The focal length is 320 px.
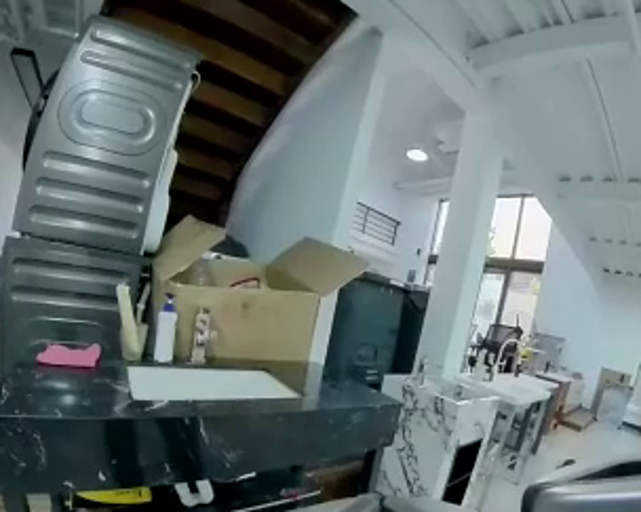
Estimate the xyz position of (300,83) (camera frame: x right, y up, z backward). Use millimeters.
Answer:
(-152, 1159, -2132)

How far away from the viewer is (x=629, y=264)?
4.05m

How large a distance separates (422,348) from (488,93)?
1.80 metres

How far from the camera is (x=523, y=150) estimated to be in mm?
2536

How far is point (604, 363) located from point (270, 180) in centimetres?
639.1

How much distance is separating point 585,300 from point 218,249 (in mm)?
6524

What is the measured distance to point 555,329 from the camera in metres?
5.23

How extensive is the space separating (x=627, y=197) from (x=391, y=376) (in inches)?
120.11

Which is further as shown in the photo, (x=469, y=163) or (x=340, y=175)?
(x=469, y=163)

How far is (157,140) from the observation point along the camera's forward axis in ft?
3.86

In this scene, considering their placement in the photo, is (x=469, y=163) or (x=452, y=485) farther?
(x=469, y=163)

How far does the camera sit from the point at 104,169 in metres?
1.07

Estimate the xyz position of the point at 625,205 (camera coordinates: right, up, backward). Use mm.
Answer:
(3036, 737, -2473)

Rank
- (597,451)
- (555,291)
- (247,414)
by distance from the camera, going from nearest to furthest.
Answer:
(247,414)
(597,451)
(555,291)

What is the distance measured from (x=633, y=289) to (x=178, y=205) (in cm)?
726.7

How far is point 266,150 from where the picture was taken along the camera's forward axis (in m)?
2.66

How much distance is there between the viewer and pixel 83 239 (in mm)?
1031

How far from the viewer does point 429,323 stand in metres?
1.93

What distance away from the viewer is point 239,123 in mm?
2371

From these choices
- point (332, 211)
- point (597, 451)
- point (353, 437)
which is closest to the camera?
point (353, 437)

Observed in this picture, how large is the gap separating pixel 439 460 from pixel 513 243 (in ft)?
21.80

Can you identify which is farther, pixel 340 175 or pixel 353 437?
pixel 340 175

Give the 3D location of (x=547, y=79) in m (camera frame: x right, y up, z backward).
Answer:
(1.453, 1.313, -1.822)
